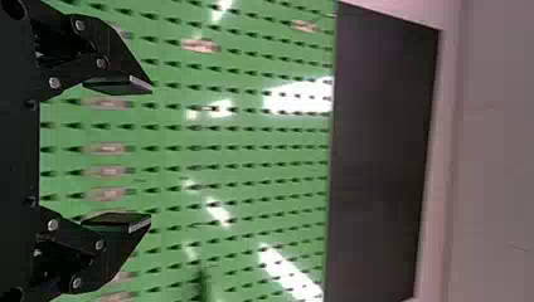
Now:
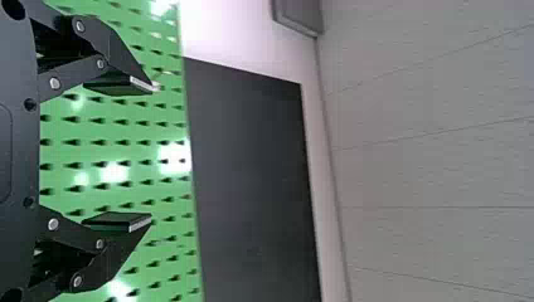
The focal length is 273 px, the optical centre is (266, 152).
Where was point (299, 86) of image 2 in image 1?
[438, 32]
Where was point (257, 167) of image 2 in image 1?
[382, 115]
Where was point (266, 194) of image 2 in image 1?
[386, 141]
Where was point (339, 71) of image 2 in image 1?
[493, 15]
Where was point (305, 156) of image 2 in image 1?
[430, 110]
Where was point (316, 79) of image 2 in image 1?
[458, 26]
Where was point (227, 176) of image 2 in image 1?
[355, 119]
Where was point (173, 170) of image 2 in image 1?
[317, 106]
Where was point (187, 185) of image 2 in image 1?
[325, 121]
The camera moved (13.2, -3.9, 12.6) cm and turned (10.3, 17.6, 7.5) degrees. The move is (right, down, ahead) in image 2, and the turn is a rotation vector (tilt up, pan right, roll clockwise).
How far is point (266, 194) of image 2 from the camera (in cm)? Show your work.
Same point in image 1: (386, 141)
Lens distortion: small
With the camera's turn undone = (386, 141) rotated by (-10.3, -17.6, -7.5) degrees = (297, 180)
Shift in x = 297 - 266 = 31 px
Pixels from centre = 297 - 266 = 31 px
Depth = (focal length * move right - pixels from centre * move ahead) / shift = (273 * 13.2 - 31 * 12.6) / 31 = (3603.6 - 390.6) / 31 = 3213 / 31 = 103.6 cm
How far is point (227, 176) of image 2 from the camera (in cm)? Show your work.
Same point in image 1: (355, 119)
Lens distortion: small
With the camera's turn undone = (355, 119) rotated by (-10.3, -17.6, -7.5) degrees = (266, 164)
Shift in x = 266 - 227 = 39 px
Pixels from centre = 266 - 266 = 0 px
Depth = (focal length * move right - pixels from centre * move ahead) / shift = (273 * 13.2 - 0 * 12.6) / 39 = (3603.6 - 0) / 39 = 3603.6 / 39 = 92.4 cm
